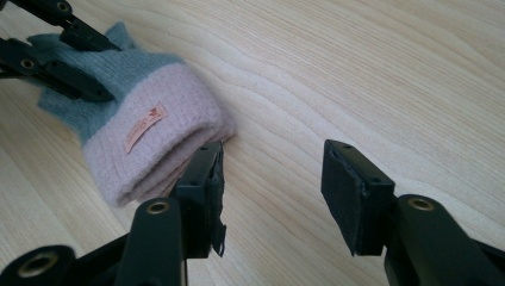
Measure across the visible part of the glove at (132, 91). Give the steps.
Real span ≈ 8.4 cm
Endpoints: (76, 131), (179, 58)
Span in the image = √((179 - 76)² + (131 - 58)²) = 126 px
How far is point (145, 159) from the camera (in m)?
0.137
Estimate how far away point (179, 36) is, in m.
0.213
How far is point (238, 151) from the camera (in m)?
0.172
